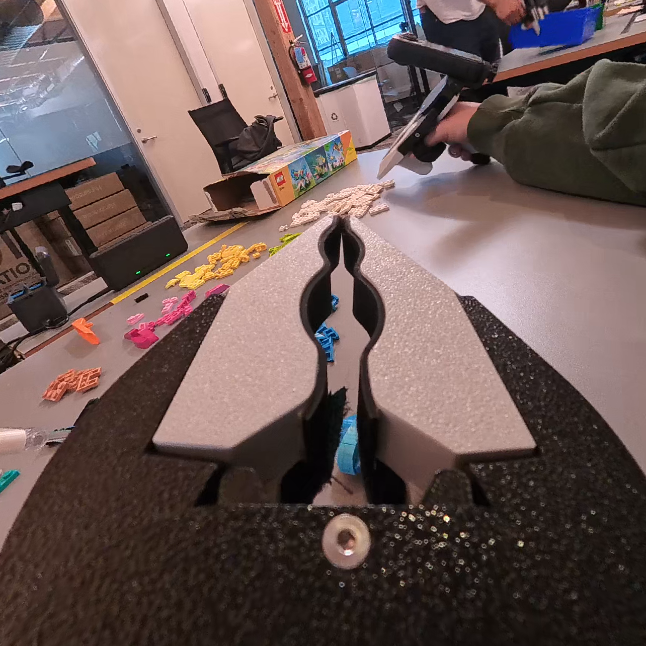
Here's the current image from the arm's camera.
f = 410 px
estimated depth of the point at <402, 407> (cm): 7.3
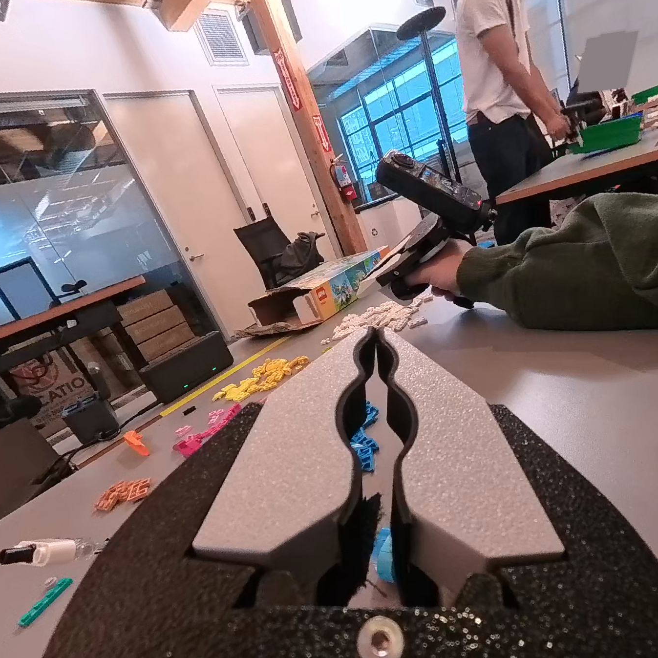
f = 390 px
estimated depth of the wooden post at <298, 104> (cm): 376.3
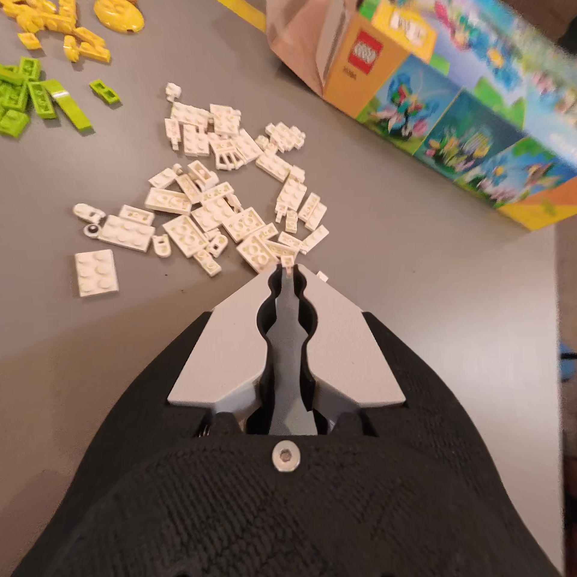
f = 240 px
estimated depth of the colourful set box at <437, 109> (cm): 19.7
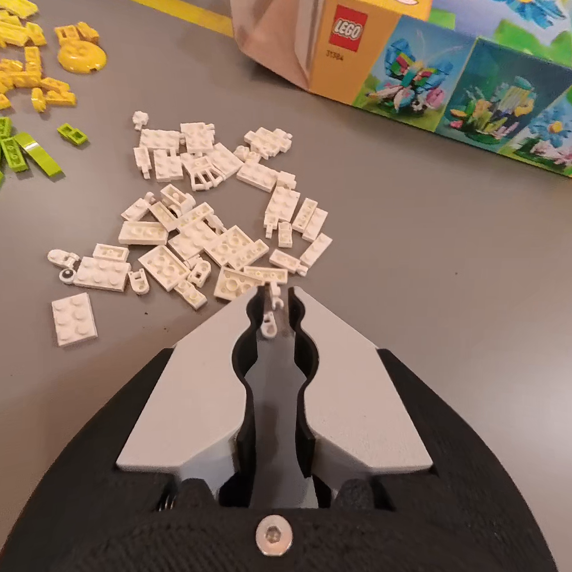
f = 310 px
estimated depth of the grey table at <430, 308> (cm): 18.4
